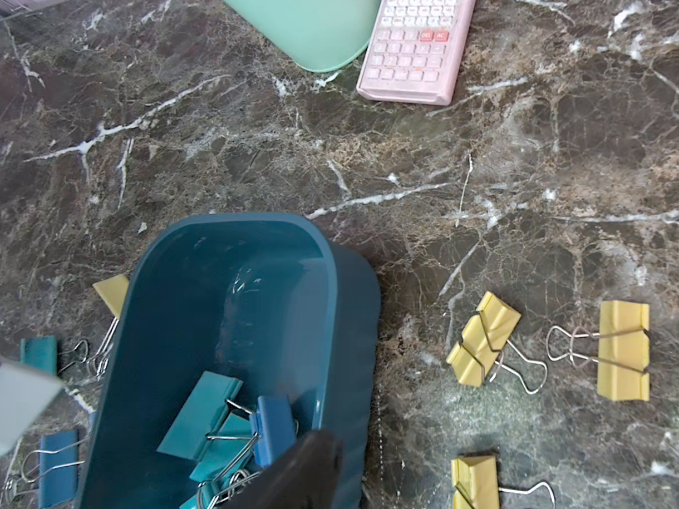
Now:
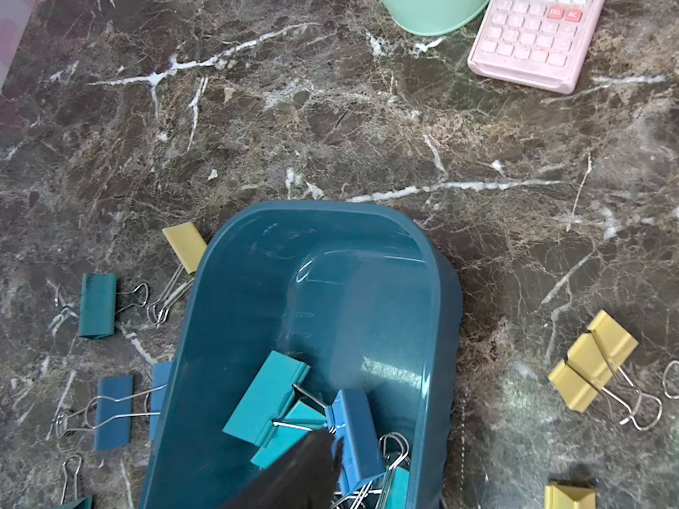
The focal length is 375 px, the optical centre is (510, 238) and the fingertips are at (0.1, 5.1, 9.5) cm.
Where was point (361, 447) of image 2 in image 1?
[277, 445]
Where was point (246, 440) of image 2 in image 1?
[182, 457]
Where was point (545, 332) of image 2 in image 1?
[444, 320]
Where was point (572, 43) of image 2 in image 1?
[443, 60]
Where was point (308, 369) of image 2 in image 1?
[241, 384]
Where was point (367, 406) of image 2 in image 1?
[287, 408]
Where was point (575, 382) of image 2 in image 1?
[465, 360]
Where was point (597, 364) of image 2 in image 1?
[480, 340]
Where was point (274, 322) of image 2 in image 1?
[206, 347]
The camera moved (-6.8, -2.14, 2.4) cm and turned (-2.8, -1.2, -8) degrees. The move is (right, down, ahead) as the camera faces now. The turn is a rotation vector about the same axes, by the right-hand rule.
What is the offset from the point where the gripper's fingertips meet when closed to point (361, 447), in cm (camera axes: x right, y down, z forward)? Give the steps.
Match in image 1: (277, 445)
Lens distortion: small
With the camera's turn undone = (277, 445) rotated by (2.8, 1.2, 8) degrees = (269, 387)
Parallax in x = 269 - 361 = -92 px
Pixels from centre = 269 - 510 = -241 px
Depth = (focal length · move right - pixels from centre · move ahead) / parallax = (375 · (-6.8) - (-241) · 2.4) / (-92) = (-2550 - (-578.4)) / (-92) = -1971.6 / (-92) = 21.4 cm
Right of the camera ≈ -8.5 cm
Down from the camera ≈ 11.2 cm
From the fingertips = (right, down, depth) - fingertips = (-8.5, 11.2, 21.4) - (0.1, 5.1, 9.5) = (-8.6, 6.1, 11.9) cm
Would the fingertips close on that exact spot? no
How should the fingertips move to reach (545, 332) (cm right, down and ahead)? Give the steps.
Match in image 1: (444, 320)
Lens distortion: small
With the camera's turn undone = (444, 320) rotated by (2.8, 1.2, 8) degrees = (443, 292)
Parallax in x = 443 - 545 = -102 px
Pixels from centre = 443 - 510 = -67 px
Depth = (focal length · move right - pixels from centre · move ahead) / parallax = (375 · (-6.8) - (-67) · 2.4) / (-102) = (-2550 - (-160.8)) / (-102) = -2389.2 / (-102) = 23.4 cm
Right of the camera ≈ 2.2 cm
Down from the camera ≈ 5.4 cm
From the fingertips = (right, down, depth) - fingertips = (2.2, 5.4, 23.4) - (0.1, 5.1, 9.5) = (2.1, 0.3, 13.9) cm
Would the fingertips close on that exact spot? no
